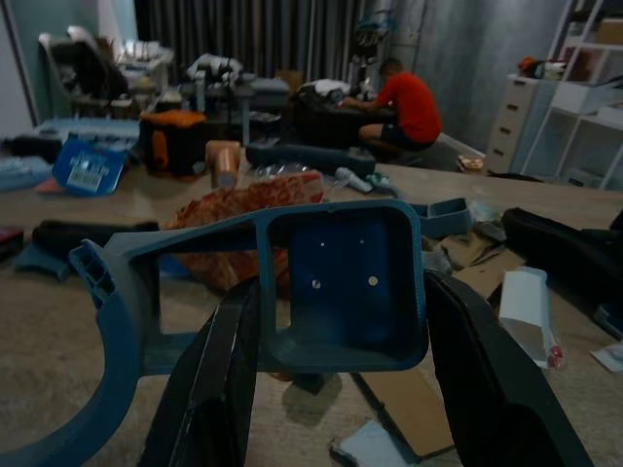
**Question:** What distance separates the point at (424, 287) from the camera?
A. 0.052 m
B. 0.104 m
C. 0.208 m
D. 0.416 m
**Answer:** B

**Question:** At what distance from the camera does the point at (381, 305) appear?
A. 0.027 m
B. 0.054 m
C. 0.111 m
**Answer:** C

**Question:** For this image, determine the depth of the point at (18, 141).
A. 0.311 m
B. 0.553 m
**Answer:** B

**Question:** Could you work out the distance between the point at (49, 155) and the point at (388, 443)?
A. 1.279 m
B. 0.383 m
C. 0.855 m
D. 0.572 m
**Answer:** D

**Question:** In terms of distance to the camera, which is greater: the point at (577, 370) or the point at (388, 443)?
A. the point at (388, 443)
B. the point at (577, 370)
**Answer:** B

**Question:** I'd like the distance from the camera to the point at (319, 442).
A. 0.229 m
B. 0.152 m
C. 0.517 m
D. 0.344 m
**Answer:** A

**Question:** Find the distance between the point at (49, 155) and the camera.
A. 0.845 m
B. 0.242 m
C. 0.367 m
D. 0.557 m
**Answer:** D

